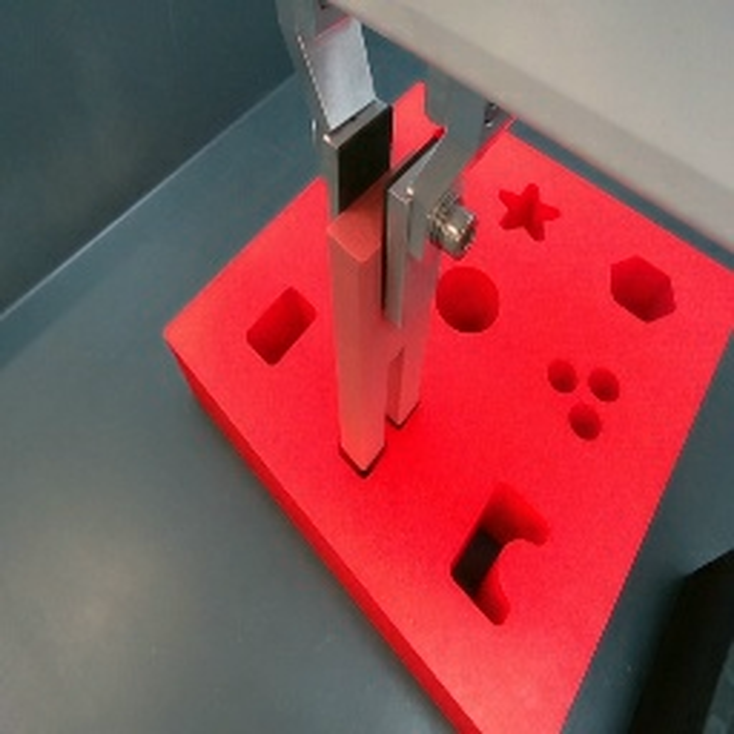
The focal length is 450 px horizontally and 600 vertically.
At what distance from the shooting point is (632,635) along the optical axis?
8.51 inches

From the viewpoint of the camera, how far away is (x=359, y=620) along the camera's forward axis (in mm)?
225

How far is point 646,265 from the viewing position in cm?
25.1

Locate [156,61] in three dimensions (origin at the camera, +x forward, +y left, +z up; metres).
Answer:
(0.336, 0.154, 0.174)

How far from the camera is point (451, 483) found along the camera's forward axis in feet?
0.66

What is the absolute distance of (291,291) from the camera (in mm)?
252

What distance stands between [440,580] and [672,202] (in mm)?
147

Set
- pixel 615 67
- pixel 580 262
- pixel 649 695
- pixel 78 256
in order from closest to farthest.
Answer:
pixel 615 67, pixel 649 695, pixel 580 262, pixel 78 256

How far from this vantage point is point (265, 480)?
0.24 metres

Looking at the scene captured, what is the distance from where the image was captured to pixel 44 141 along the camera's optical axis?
0.996 ft

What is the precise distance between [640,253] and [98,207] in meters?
0.37

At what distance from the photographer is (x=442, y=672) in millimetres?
170

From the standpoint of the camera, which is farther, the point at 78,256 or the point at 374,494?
the point at 78,256

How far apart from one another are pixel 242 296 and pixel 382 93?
24.1 cm

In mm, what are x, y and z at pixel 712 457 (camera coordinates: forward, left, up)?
(252, -201, -39)

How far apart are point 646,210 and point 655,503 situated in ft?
0.70

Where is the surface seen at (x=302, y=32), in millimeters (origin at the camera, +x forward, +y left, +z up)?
(109, 14, 61)

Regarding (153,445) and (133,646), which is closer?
(133,646)

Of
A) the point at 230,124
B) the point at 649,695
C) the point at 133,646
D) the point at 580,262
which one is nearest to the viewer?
the point at 649,695

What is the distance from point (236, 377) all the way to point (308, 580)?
3.46 inches

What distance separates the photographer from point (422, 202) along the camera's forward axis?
11.1cm

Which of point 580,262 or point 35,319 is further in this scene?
point 35,319

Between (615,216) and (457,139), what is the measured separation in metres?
0.21
